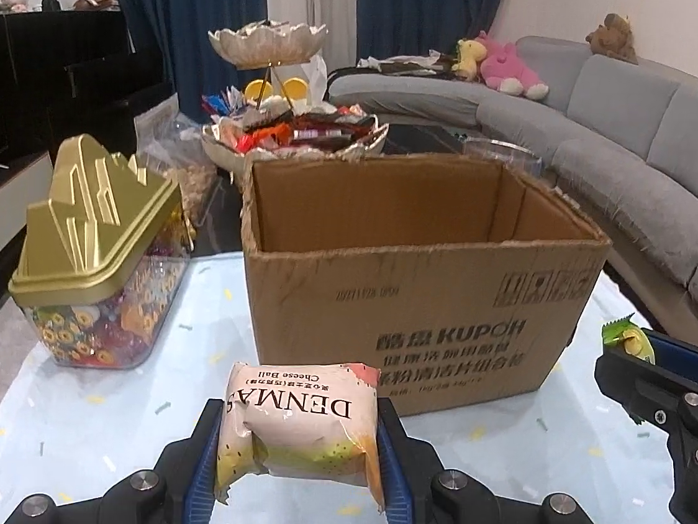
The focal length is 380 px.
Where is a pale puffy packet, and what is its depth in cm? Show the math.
Location: (289, 420)
Edges: (219, 431), (376, 436)
Size in the image = √((376 - 219)² + (436 - 431)²) = 157 px
Physical size ≈ 4.2 cm
Distance = focal length × physical size / size in the image = 380 × 4.2 / 157 = 10.2 cm
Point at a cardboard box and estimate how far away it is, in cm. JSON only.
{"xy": [451, 274], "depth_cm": 18.5}
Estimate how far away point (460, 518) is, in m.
0.064
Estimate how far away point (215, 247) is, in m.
0.488
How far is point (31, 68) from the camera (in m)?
1.193
